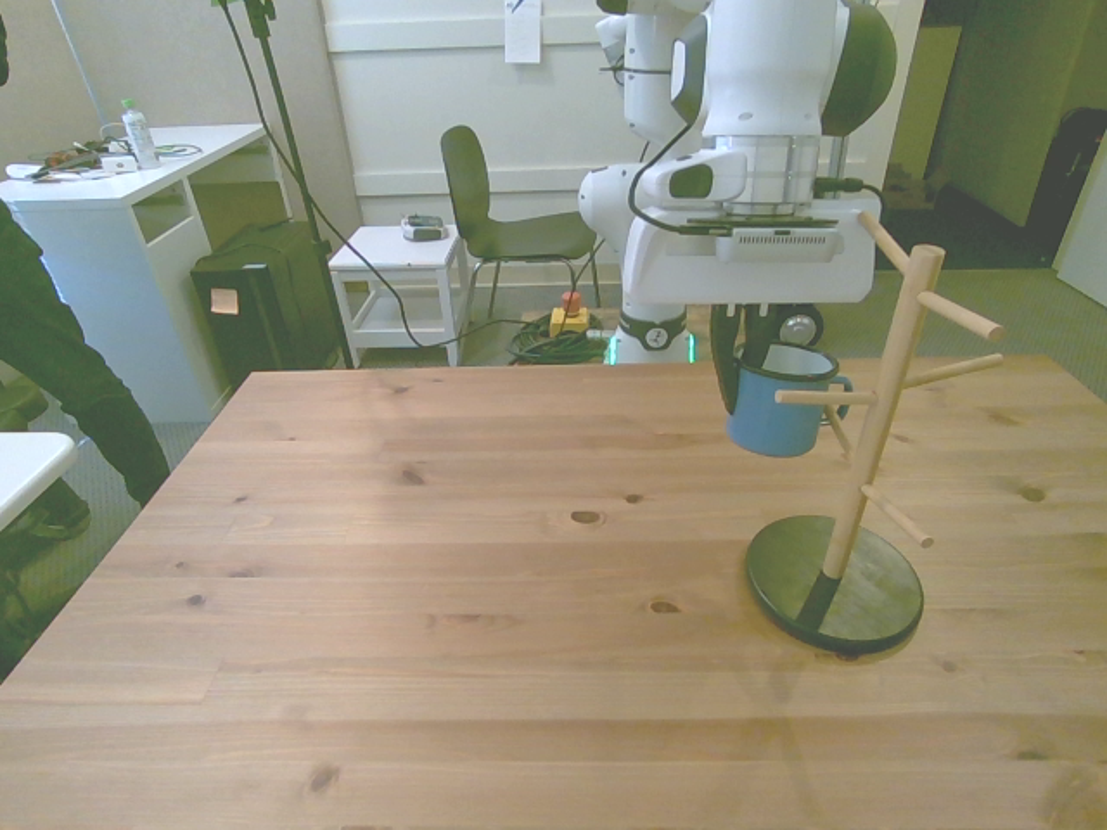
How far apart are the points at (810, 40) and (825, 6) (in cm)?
2.4
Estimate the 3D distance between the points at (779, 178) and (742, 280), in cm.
8.3
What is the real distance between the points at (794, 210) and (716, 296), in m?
0.086
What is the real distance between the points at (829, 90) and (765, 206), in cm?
12.7
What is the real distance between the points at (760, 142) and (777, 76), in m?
0.042
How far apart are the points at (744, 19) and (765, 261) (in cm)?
17.0
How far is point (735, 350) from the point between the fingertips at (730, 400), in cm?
5.1
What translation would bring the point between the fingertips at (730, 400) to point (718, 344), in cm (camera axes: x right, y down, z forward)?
-1.7, -4.6, -2.6
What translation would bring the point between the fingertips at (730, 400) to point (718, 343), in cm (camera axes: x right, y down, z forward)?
-1.7, -4.8, -2.7
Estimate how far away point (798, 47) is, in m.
0.459
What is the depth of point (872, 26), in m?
0.535
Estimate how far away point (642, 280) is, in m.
0.540
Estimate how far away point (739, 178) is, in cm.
49.3
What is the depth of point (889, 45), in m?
0.541
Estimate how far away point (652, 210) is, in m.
0.514
